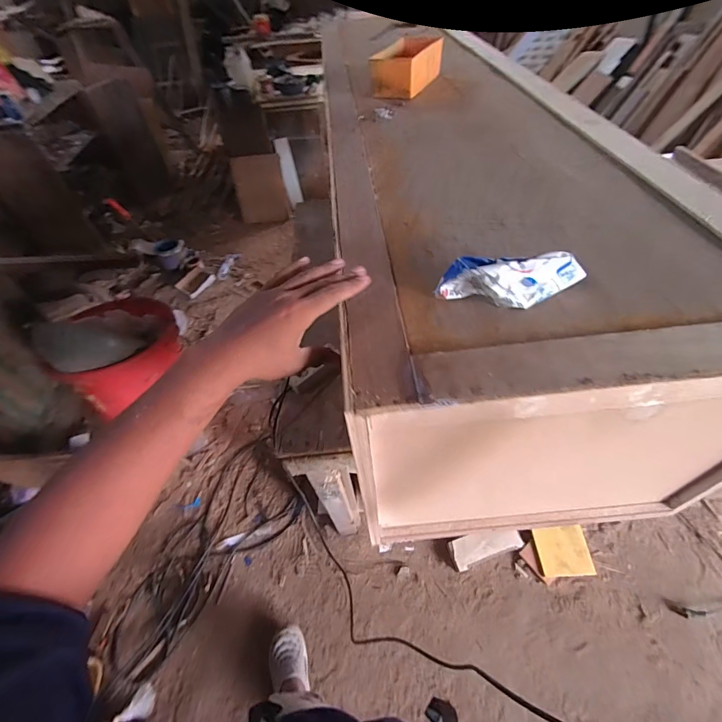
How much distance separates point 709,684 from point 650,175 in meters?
1.611

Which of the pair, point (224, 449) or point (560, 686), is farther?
point (224, 449)

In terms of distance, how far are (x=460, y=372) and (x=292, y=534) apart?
1461 millimetres

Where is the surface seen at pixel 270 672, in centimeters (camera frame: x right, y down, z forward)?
(-29.8, 103.0, 121.8)

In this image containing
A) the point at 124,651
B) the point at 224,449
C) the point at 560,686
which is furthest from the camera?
the point at 224,449

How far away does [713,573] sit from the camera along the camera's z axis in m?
1.401

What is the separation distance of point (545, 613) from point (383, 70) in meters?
1.831

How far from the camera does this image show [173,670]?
4.310ft

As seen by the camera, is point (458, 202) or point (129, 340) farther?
point (129, 340)

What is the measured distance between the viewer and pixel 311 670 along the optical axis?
1.281 meters

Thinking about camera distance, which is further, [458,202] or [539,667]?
[539,667]

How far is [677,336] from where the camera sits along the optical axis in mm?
378

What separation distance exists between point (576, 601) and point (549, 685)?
29.0 cm

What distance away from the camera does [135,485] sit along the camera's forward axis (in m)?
0.324

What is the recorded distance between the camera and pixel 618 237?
1.641 ft

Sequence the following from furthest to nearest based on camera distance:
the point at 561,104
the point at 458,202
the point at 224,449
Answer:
1. the point at 224,449
2. the point at 561,104
3. the point at 458,202

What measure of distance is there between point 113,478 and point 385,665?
1390 millimetres

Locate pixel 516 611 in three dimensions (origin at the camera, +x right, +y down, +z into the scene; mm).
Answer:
(569, 917, 1347)

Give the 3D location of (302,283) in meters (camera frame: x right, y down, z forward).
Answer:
(-0.066, -0.087, 0.410)

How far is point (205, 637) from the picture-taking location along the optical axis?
136.8 centimetres

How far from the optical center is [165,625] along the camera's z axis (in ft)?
4.607

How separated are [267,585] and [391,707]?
1.925 feet

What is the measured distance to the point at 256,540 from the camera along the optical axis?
1567 mm
